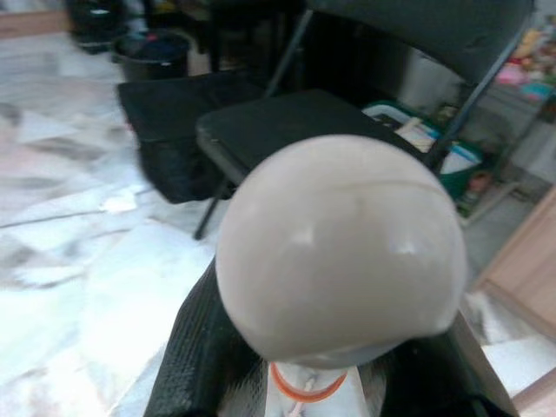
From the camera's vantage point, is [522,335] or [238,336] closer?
[238,336]

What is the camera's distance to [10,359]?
0.741 meters

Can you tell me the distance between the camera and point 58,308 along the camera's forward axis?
821 mm

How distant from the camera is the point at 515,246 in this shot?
2.607ft

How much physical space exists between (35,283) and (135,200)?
0.338 m

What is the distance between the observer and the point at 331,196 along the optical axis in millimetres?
63

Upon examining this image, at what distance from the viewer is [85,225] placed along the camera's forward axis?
0.991m

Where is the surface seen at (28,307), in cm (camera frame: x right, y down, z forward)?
(-59.3, 23.5, 81.7)

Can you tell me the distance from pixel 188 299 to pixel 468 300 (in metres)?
1.017

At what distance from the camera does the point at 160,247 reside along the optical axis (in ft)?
3.149

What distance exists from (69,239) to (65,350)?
315 millimetres

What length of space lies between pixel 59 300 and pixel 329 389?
36.79 inches

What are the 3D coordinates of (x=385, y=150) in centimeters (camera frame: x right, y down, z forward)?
(2.1, -1.1, 7.2)

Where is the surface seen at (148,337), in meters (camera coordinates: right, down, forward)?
(-0.302, 0.293, 0.791)

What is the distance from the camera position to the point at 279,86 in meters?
0.834

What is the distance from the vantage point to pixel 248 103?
0.785 m

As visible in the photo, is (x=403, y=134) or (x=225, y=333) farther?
(x=403, y=134)

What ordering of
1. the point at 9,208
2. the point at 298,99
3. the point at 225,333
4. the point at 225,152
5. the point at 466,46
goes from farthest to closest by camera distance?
the point at 9,208, the point at 298,99, the point at 225,152, the point at 466,46, the point at 225,333

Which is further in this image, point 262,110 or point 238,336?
point 262,110

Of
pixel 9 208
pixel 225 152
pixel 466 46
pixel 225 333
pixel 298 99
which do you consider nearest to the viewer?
pixel 225 333

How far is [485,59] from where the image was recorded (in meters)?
0.523

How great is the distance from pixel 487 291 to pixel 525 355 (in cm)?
16.2

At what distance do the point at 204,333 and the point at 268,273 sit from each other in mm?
15
